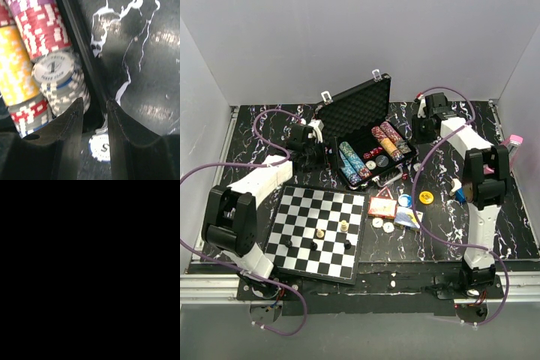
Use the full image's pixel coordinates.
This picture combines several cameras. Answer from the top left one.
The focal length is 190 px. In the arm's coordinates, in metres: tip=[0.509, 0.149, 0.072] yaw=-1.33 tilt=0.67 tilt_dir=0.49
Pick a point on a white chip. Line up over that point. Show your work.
White chip: pixel (101, 145)
Where the gripper would land: (99, 94)
Error right in the image ≈ -0.003 m
Error up in the image ≈ -0.071 m
Image right, in the arm's axes = (cos(yaw), sin(yaw)) = (cos(-1.33), sin(-1.33)) = (0.238, -0.971)
Image up, in the arm's axes = (-sin(yaw), cos(yaw)) = (0.971, 0.238)
Move = error right × image right + error up × image up = -0.003 × (0.238, -0.971) + (-0.071) × (0.971, 0.238) = (-0.070, -0.014) m
Goal = tip + move = (0.509, 0.149) + (-0.070, -0.014) = (0.439, 0.135) m
Distance to move = √((-0.070)² + (-0.014)²) = 0.071 m
Lined up before the move (within 0.02 m)? 0.071 ≥ 0.02, so no
